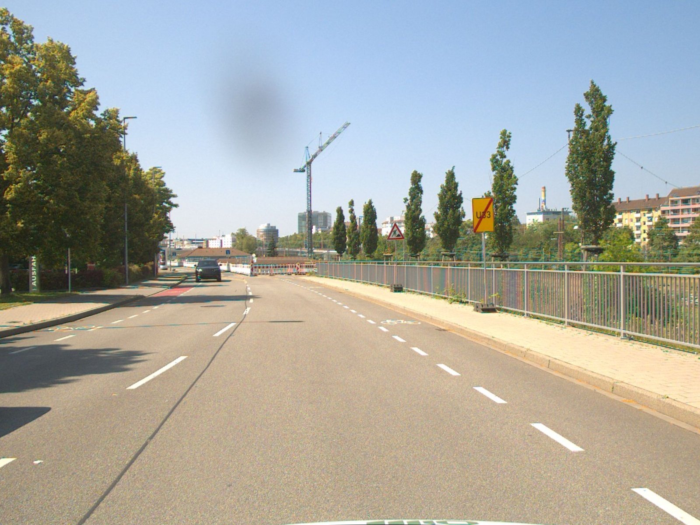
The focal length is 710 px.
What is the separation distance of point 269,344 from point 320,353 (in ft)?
5.38

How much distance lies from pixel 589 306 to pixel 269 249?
61.0 meters

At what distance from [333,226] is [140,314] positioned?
44529 mm

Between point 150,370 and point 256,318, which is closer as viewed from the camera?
point 150,370

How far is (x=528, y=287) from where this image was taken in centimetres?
1732

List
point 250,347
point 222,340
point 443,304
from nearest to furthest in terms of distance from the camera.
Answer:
point 250,347 < point 222,340 < point 443,304

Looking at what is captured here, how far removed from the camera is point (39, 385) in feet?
30.0

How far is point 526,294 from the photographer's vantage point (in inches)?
688

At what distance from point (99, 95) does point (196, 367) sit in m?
20.5

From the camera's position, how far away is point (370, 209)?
51505 millimetres

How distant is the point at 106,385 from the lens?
904cm

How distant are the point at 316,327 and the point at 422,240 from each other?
73.4 feet

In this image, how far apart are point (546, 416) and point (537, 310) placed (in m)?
10.1

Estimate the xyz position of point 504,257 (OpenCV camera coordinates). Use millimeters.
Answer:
(5260, -168, 23787)

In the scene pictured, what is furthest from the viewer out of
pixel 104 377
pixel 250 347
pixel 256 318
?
pixel 256 318

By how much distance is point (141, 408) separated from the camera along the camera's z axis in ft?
24.7

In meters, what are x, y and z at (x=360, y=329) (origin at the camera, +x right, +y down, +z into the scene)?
(0.24, 1.43, 15.83)

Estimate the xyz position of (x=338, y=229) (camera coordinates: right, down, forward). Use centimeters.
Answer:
(-101, -289, 6597)

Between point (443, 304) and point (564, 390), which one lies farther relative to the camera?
point (443, 304)

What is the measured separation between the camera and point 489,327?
14.9 m

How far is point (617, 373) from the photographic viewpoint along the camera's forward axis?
8743 mm

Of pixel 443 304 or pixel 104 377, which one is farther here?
pixel 443 304

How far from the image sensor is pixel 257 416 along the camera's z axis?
22.5ft
